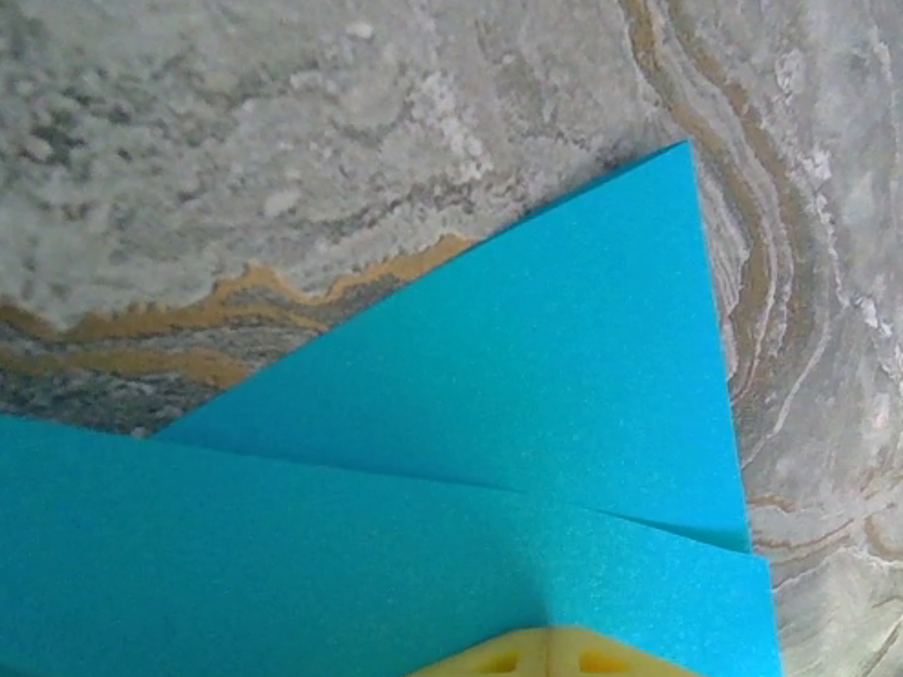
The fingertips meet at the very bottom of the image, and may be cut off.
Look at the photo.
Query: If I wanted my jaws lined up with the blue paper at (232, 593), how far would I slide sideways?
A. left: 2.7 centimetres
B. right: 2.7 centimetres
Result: A.
